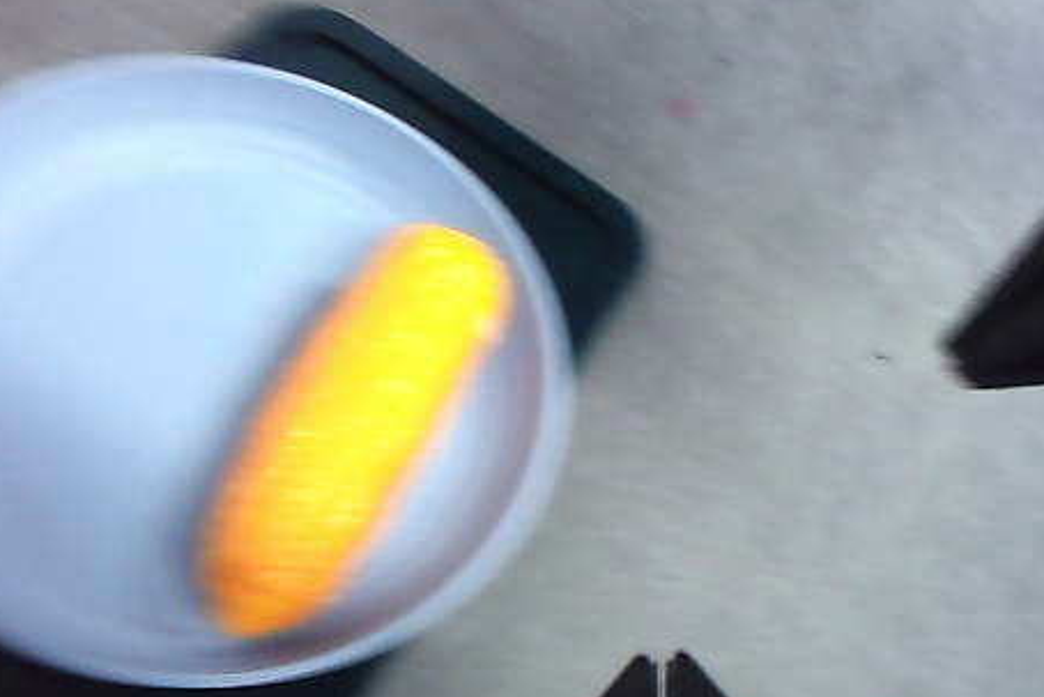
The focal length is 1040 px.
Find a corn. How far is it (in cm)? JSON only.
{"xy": [357, 426], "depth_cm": 29.7}
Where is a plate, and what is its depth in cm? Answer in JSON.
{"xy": [72, 247], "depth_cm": 33.4}
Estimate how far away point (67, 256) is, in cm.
33.2
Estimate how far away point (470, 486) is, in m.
0.339
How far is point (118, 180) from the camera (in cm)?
34.4
